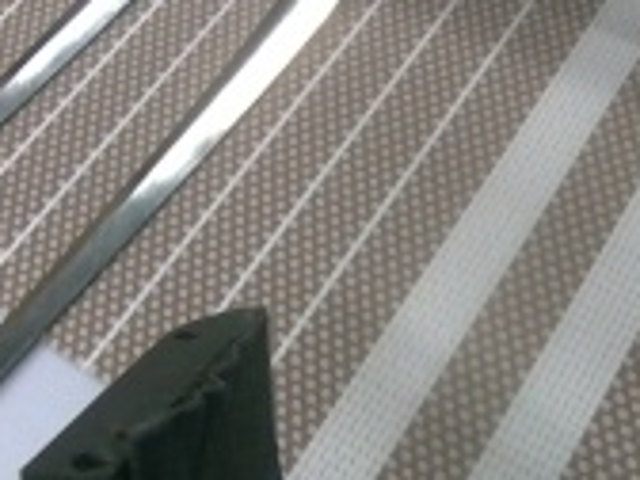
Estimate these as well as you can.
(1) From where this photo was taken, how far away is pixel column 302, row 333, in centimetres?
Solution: Roughly 13.0 centimetres
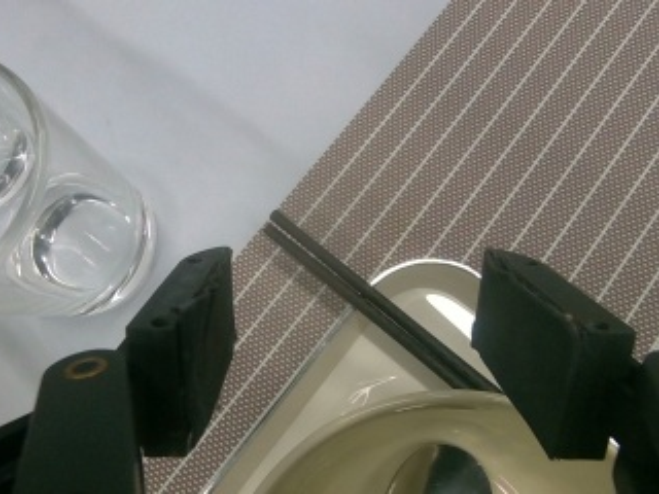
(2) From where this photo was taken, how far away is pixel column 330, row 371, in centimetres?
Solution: Roughly 17.8 centimetres
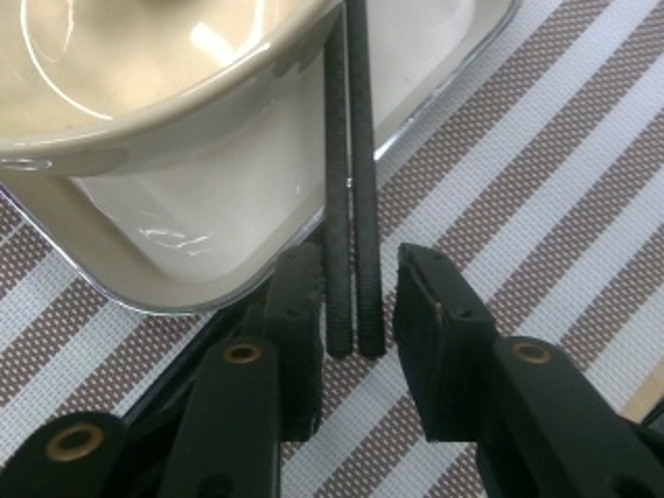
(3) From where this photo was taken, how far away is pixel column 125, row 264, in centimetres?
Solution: Roughly 12.1 centimetres
